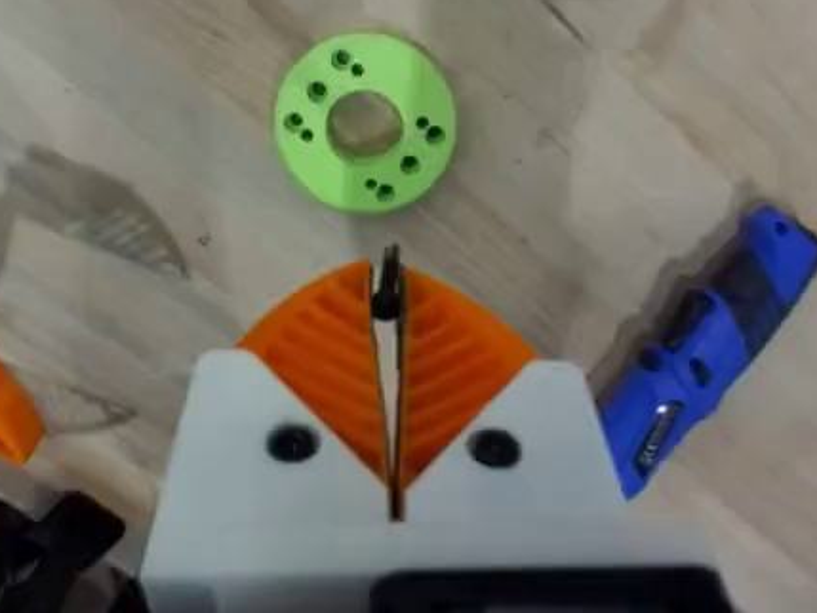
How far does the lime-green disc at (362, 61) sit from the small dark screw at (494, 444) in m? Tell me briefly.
0.229 m
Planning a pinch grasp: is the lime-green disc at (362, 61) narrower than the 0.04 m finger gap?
nope
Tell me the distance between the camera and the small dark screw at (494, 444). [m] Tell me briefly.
Close to 0.136 m.
